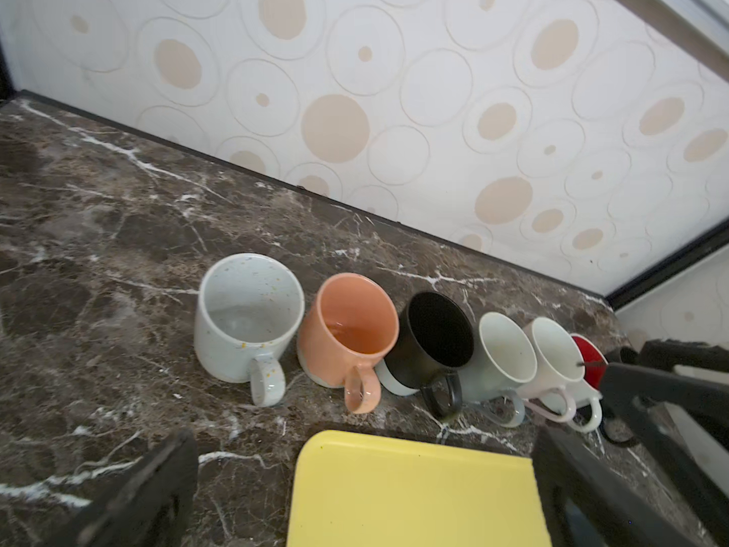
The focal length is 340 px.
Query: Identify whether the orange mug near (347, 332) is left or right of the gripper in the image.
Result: left
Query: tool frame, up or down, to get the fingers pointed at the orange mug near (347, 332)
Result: down
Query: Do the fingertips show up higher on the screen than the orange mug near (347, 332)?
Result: no
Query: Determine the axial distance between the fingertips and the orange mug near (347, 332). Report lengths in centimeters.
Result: 27.5 centimetres
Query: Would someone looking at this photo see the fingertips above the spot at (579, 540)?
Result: yes
